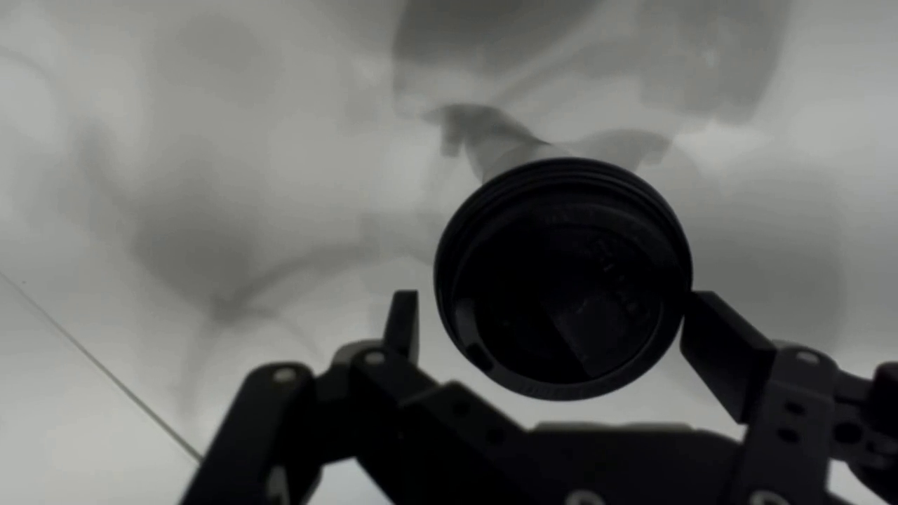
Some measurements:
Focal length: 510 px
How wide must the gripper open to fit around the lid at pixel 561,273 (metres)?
0.078m
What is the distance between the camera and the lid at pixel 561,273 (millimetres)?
152mm
